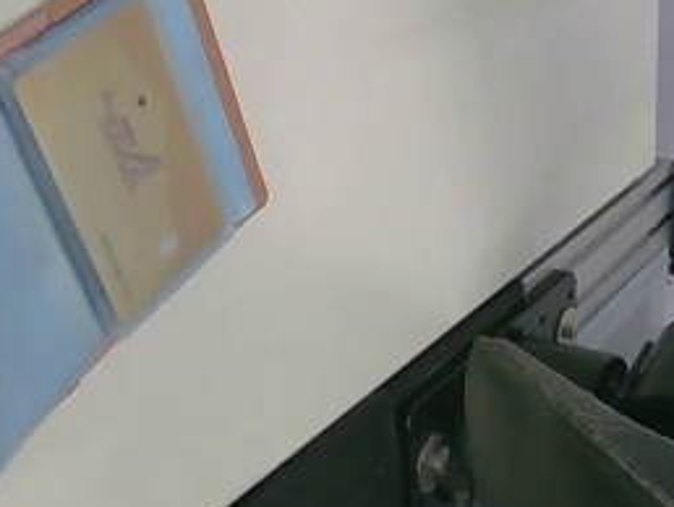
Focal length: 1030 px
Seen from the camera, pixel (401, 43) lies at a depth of 17.4in.
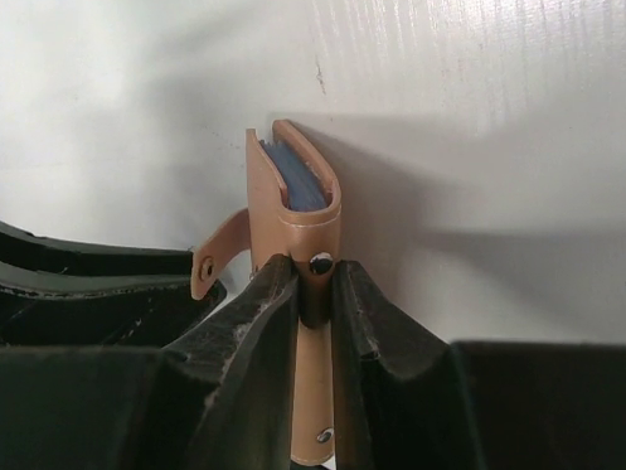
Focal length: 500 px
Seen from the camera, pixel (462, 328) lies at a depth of 6.4in.
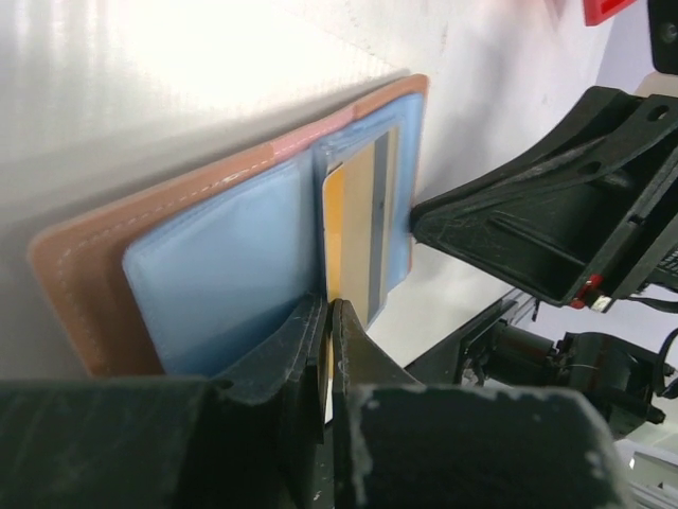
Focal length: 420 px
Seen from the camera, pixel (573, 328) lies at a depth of 27.0in.
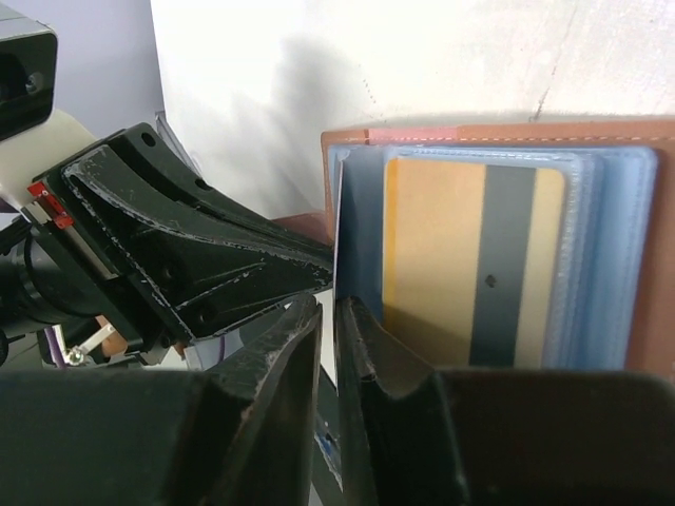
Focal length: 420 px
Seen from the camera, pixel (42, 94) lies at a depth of 7.1in.
